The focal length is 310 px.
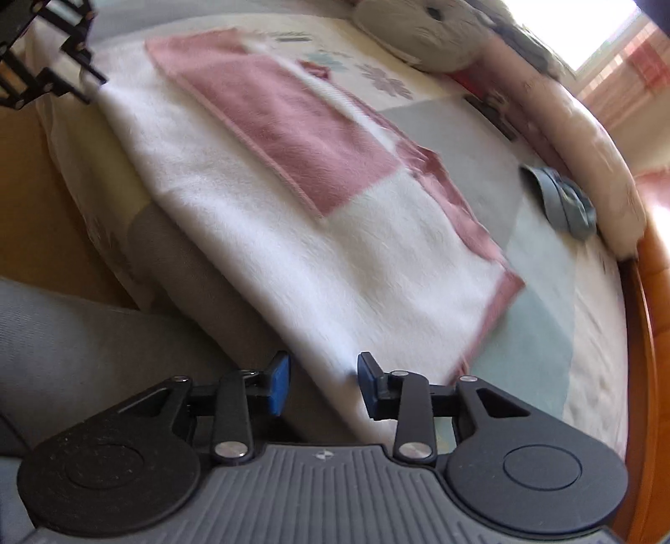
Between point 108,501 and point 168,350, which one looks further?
point 168,350

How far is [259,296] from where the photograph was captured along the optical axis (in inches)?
7.00

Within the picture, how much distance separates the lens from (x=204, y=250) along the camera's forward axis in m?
0.186

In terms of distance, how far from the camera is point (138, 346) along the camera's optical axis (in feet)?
0.606

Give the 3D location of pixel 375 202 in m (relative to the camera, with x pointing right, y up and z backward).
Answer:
(0.043, 0.071, -0.251)

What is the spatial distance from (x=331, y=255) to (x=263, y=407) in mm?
125

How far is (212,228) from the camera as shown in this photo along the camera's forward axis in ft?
0.616

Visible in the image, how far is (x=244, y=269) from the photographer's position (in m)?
0.182

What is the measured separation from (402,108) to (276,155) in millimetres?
305

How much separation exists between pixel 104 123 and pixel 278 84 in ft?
0.609

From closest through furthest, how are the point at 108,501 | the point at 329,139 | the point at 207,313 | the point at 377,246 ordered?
1. the point at 108,501
2. the point at 207,313
3. the point at 377,246
4. the point at 329,139

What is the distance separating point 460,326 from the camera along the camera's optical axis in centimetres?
22.7

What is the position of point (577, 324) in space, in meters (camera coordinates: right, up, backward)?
(0.404, -0.058, -0.373)

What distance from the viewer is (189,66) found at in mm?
248

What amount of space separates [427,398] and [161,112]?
287 mm

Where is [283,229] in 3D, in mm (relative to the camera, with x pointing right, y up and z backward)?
(-28, 39, -208)

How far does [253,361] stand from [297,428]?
48 millimetres

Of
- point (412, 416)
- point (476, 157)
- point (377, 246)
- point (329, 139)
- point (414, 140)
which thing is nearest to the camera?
point (412, 416)

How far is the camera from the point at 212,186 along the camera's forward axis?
206 millimetres

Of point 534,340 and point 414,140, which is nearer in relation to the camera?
point 534,340

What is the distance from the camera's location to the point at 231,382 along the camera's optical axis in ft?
0.287

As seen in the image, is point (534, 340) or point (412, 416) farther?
point (534, 340)

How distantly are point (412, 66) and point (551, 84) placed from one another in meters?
0.461
